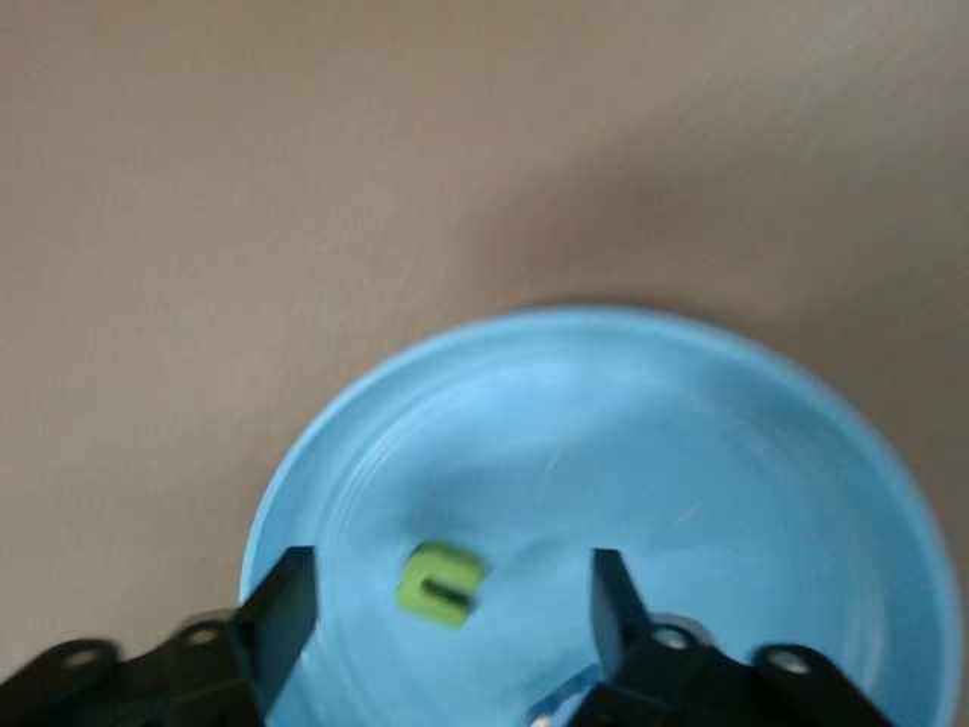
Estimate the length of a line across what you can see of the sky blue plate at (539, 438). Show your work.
Physical size ≈ 17.9 cm
Edges: (258, 516), (930, 516)
Apparent size = 930 - 258 = 672 px
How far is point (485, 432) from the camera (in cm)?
18.0
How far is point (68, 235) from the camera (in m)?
0.191
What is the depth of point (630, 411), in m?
0.173
